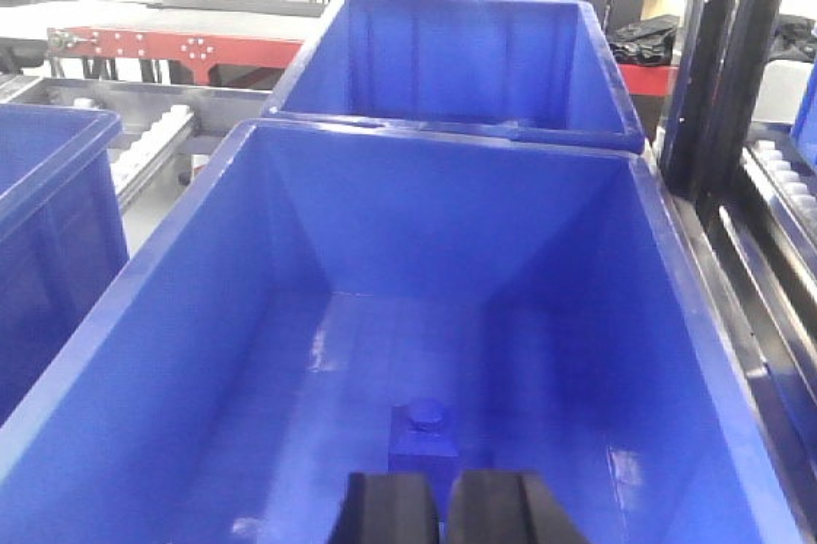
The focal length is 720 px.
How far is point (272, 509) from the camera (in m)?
0.50
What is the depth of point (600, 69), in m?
0.82
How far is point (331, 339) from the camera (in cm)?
66.5
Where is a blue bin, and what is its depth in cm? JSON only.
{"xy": [520, 69], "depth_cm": 107.4}
